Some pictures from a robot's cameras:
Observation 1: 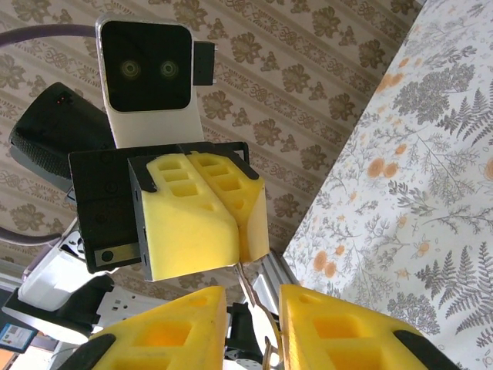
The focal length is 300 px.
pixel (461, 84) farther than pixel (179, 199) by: 13.4 inches
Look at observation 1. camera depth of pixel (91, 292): 16.9 inches
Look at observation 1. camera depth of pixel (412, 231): 16.3 inches
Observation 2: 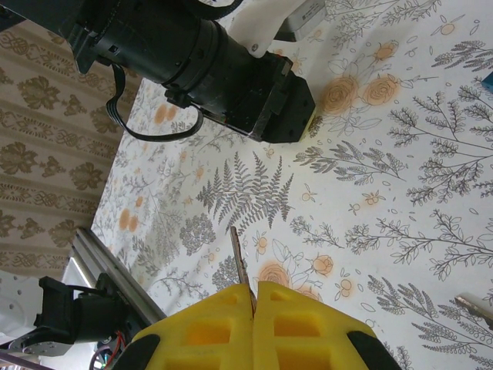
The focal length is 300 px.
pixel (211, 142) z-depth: 16.5 inches
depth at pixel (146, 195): 20.3 inches
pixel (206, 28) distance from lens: 7.9 inches
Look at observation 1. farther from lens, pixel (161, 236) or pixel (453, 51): pixel (453, 51)
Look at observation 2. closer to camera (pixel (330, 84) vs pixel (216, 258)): pixel (330, 84)
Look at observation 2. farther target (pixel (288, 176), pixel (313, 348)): pixel (288, 176)
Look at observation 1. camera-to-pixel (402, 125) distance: 20.8 inches
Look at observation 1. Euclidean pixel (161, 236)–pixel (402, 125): 21.0 inches
